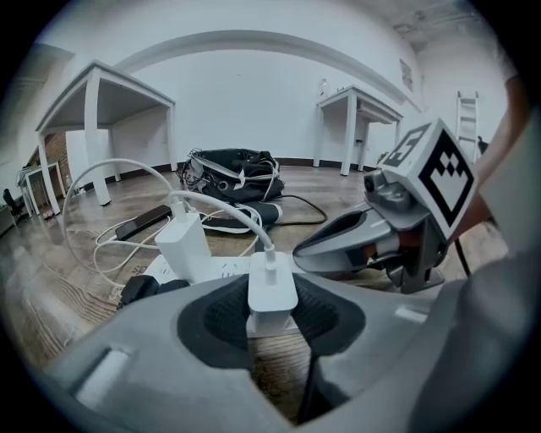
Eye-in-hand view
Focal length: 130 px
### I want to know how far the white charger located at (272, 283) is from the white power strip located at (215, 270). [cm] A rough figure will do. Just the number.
9

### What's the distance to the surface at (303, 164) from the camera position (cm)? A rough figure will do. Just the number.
145

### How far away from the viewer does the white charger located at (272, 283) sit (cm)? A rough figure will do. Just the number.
8

